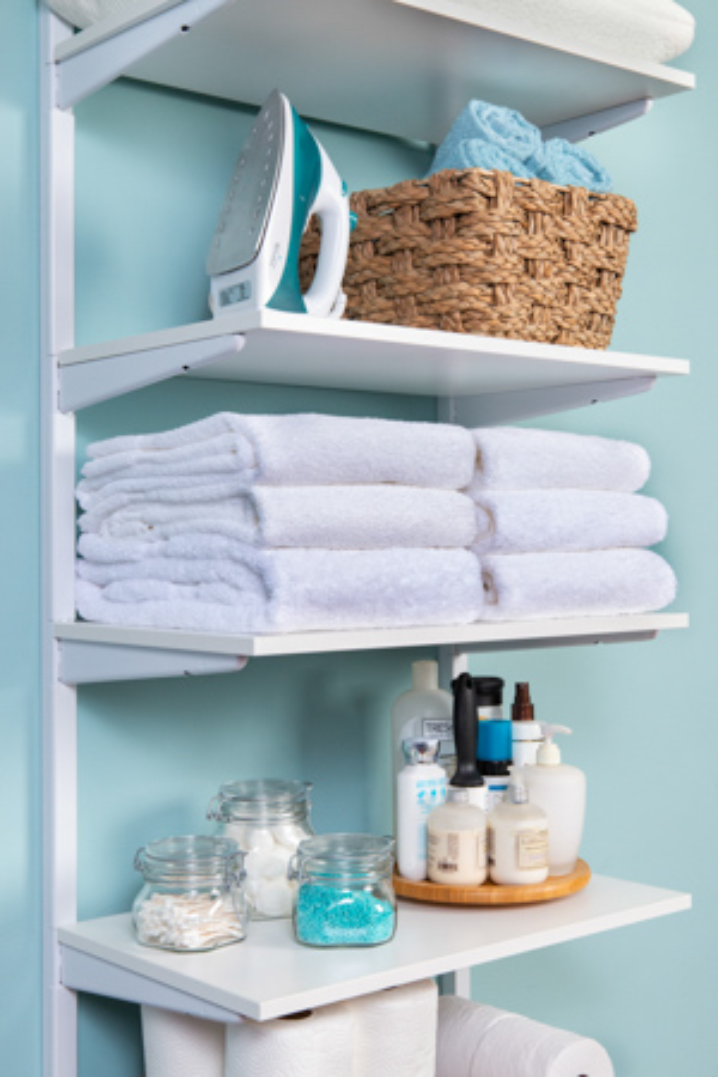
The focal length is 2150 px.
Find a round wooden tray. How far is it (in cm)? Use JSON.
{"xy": [496, 891], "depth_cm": 260.6}
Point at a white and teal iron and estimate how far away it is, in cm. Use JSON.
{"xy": [278, 221], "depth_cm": 239.6}
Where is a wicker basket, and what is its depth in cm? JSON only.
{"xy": [487, 257], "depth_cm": 254.9}
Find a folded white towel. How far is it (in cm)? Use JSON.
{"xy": [283, 589], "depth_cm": 235.7}
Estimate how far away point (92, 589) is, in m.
2.573
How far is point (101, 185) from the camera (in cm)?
265.7
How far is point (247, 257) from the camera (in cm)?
237.7
